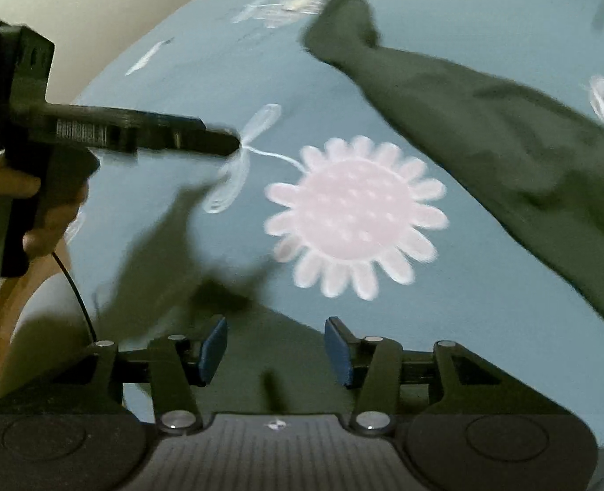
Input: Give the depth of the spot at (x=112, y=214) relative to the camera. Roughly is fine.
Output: 37 cm
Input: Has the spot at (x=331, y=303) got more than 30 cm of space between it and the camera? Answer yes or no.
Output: no
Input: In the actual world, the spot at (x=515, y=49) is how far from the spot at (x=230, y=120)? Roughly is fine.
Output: 33 cm
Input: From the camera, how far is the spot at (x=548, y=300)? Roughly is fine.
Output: 15 cm
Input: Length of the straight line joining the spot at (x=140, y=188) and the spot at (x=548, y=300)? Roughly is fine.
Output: 42 cm
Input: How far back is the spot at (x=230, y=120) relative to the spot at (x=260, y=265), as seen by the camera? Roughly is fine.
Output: 11 cm
